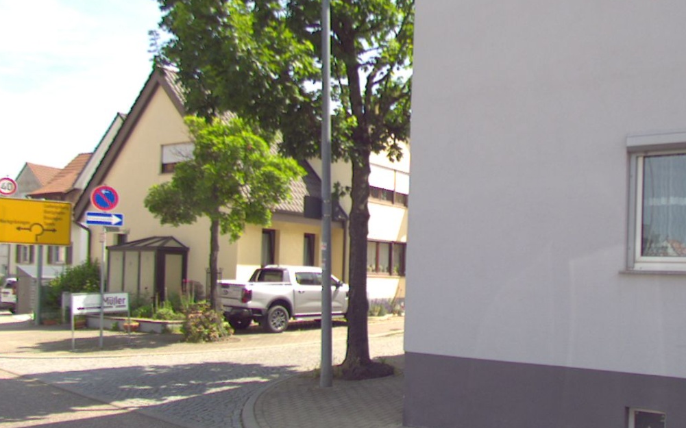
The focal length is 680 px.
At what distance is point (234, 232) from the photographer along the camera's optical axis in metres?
19.5

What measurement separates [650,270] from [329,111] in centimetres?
528

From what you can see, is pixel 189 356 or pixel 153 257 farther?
pixel 153 257

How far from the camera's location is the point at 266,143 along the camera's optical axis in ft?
57.6

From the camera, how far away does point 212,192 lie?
1778 cm

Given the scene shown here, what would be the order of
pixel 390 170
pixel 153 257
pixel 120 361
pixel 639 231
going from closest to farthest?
pixel 639 231 < pixel 120 361 < pixel 153 257 < pixel 390 170

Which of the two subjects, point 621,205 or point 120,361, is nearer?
point 621,205

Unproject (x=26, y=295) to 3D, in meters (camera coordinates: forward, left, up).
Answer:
(31.01, 13.18, -3.41)

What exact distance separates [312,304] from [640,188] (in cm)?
1553

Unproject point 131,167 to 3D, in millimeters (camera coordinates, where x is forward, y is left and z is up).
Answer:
(25454, 7240, 1531)

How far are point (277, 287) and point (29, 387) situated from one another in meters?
9.93

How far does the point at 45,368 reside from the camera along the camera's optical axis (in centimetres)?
1221

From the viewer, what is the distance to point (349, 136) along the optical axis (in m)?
10.4

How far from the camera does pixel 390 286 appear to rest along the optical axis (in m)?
26.3

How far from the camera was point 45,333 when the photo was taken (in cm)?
1913

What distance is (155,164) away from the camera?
80.9ft

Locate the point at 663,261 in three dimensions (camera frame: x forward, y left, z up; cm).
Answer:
(534, -264, -38)

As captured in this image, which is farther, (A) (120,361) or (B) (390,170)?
(B) (390,170)

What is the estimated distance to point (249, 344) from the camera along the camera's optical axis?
52.7ft

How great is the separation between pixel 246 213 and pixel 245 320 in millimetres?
3462

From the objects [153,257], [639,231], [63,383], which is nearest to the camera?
[639,231]

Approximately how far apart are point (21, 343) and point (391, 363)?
34.7 ft

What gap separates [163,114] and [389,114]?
14659 mm
